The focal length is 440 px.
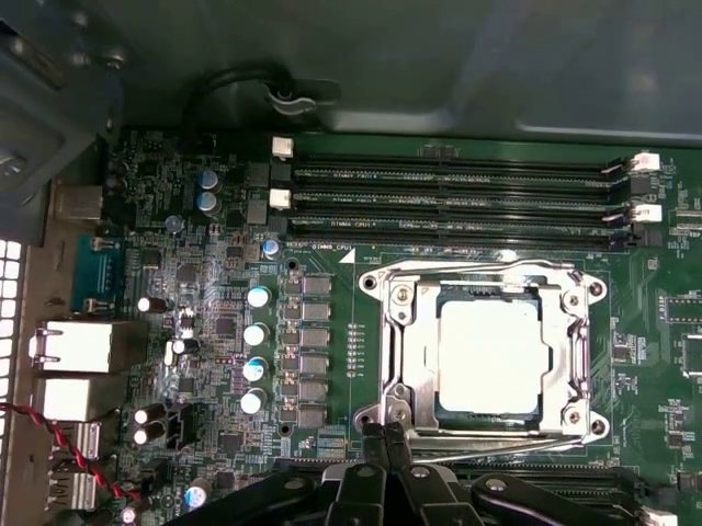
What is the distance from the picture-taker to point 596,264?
0.18 meters

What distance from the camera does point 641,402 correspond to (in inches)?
6.96

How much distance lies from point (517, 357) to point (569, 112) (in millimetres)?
97

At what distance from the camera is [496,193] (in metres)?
0.18

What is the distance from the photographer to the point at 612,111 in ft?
0.53

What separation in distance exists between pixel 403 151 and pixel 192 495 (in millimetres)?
161

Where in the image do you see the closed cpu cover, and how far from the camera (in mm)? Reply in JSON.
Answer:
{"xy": [422, 370], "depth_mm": 171}

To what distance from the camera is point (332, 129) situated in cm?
18.5

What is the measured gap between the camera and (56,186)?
15.5 cm

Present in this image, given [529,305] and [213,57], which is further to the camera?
[529,305]

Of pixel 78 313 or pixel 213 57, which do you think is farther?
pixel 78 313

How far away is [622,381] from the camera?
0.582 feet

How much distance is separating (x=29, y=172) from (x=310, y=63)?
3.51 inches

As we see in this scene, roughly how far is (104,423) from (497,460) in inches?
6.02

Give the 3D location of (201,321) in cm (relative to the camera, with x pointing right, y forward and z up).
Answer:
(-6.1, 17.7, -2.2)

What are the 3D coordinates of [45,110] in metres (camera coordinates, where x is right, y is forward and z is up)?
(-0.081, 0.113, 0.042)

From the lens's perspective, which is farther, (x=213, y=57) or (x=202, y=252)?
(x=202, y=252)

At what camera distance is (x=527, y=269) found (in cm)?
17.8
